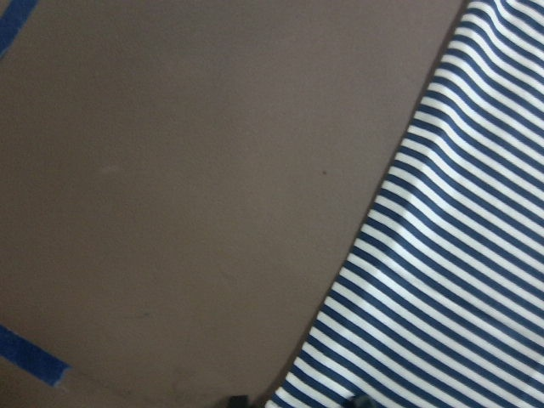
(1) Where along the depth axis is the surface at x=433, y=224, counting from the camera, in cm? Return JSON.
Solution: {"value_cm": 15.7}
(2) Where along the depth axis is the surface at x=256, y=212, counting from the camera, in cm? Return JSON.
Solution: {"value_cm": 15.8}
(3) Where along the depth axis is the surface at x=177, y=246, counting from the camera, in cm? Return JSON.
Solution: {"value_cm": 15.7}
